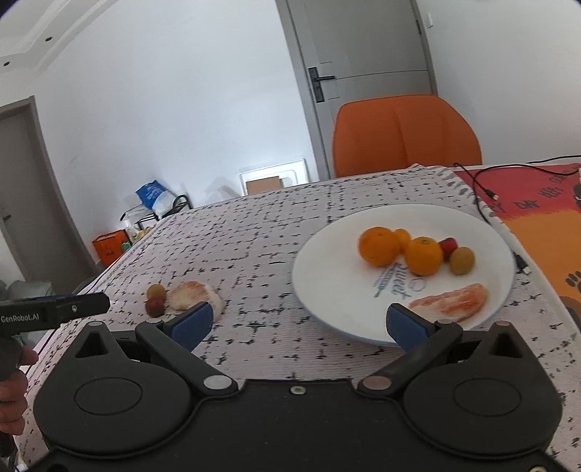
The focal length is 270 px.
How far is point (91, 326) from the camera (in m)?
0.070
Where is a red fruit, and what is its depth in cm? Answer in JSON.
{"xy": [449, 244], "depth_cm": 23.6}
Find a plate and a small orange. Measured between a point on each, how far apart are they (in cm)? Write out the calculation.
Plate: at (349, 295), depth: about 24.5 cm
Small orange: at (378, 244), depth: about 25.6 cm
Difference in the image plane: about 5.6 cm
Depth difference = 25.6 - 24.5 = 1.1 cm
Distance = sqrt(difference in the image plane^2 + depth difference^2) = sqrt(5.6^2 + 1.1^2) = 5.7 cm
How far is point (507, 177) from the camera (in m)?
0.407
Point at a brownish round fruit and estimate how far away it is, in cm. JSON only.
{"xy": [463, 257], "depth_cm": 21.7}
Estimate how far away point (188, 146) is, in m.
1.766
